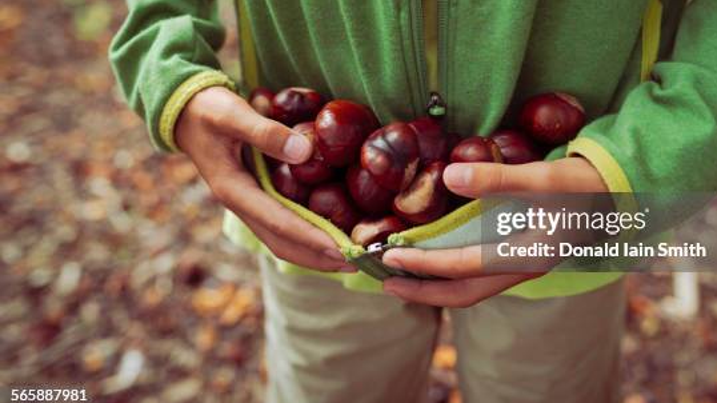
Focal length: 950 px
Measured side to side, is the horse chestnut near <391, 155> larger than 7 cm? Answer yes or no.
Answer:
no
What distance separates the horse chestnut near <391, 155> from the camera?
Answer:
48.1 cm
